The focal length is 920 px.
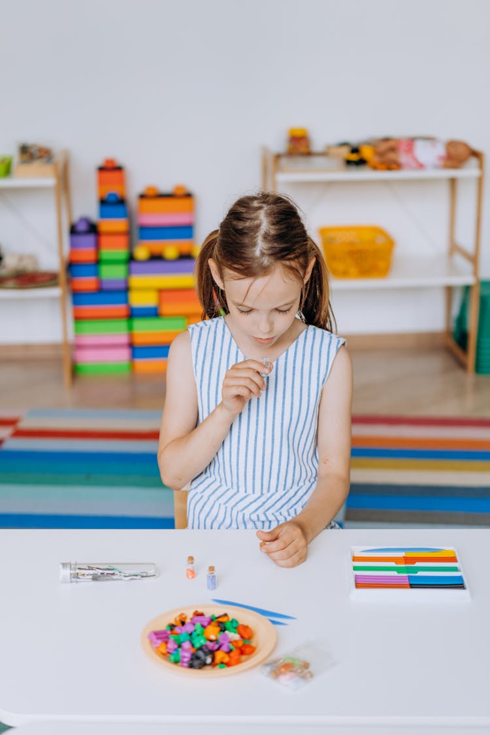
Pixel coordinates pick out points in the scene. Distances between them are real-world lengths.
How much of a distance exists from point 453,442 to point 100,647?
2.09 metres

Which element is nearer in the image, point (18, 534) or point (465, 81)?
point (18, 534)

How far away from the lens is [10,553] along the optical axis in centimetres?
117

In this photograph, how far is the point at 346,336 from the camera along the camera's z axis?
3.90 meters

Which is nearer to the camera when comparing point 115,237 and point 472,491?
point 472,491

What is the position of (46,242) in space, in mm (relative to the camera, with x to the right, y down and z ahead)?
(-787, -498, 3662)

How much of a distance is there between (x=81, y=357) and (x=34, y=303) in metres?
0.35

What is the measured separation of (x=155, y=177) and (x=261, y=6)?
75cm

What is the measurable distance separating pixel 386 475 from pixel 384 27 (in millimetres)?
1816

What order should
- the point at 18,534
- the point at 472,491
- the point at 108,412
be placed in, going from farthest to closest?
the point at 108,412 > the point at 472,491 > the point at 18,534

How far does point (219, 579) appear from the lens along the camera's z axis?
1095 millimetres

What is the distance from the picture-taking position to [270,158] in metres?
3.49

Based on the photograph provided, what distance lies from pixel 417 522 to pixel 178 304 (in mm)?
1498

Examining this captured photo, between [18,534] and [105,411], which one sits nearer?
[18,534]

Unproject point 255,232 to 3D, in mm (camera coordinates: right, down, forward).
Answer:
(15, -188, 1291)

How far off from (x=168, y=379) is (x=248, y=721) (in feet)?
2.30

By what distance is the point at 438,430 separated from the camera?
118 inches

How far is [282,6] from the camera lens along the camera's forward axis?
347cm

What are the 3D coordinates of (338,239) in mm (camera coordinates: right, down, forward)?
(367, -505, 3637)

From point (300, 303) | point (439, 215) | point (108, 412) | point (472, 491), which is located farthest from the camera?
point (439, 215)

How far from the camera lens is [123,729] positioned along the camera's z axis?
33.2 inches

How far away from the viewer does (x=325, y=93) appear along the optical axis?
3.57 metres

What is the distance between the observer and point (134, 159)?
359 cm
